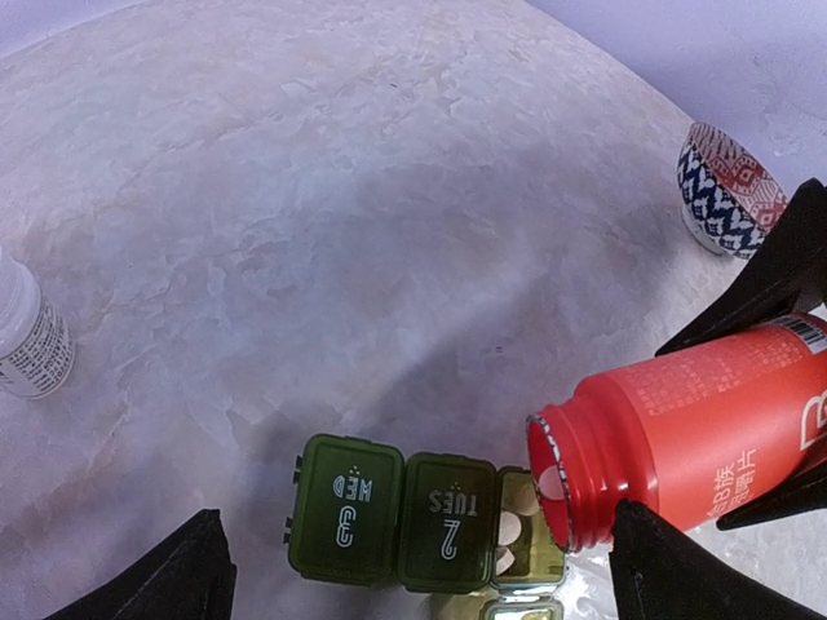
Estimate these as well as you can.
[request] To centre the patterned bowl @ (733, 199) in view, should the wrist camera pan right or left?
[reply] right
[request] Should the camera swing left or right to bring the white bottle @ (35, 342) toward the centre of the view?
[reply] left
